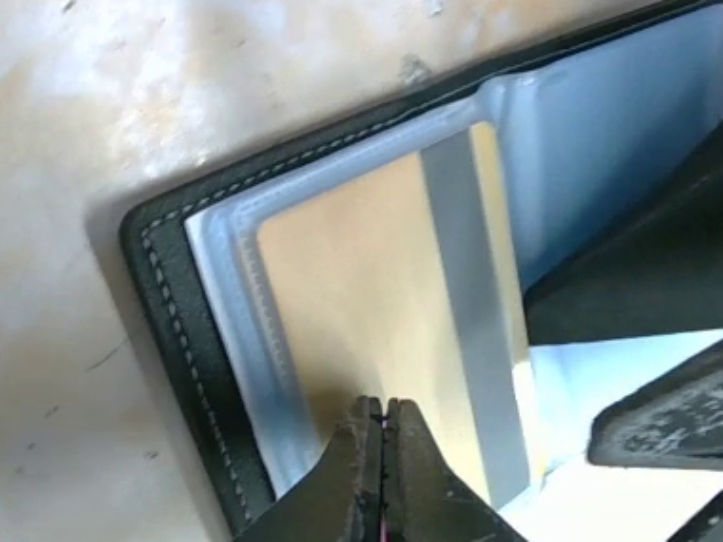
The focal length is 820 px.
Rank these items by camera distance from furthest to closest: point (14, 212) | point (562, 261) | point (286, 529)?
point (562, 261) → point (14, 212) → point (286, 529)

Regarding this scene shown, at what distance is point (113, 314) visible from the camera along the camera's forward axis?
5.11 inches

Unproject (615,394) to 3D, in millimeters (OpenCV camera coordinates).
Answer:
(69, 34, 220)

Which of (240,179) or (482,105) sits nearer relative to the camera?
(240,179)

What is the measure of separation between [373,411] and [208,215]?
43 mm

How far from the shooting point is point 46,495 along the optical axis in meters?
0.128

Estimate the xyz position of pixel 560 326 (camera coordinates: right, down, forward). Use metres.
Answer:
(0.044, 0.012, 0.179)

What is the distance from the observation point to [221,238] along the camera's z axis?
13.1 cm

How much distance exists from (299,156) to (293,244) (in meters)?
0.015

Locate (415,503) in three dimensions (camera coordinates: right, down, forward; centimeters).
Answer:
(0.6, 2.7, 9.5)

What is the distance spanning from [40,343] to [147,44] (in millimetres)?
47

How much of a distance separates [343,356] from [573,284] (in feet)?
0.183

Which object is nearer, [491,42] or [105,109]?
[105,109]

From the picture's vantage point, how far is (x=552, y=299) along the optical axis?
0.174m

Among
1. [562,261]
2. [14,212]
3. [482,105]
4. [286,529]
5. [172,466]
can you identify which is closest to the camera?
[286,529]

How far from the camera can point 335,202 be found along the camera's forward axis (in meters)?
0.142

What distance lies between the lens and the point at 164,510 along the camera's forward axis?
0.464ft

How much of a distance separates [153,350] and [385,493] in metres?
0.051

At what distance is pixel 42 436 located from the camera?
0.126 m

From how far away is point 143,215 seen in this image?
0.414ft

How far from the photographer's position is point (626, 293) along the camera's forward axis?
7.01 inches

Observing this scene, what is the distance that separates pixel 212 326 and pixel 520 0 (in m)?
0.094

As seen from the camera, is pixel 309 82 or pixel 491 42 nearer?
pixel 309 82
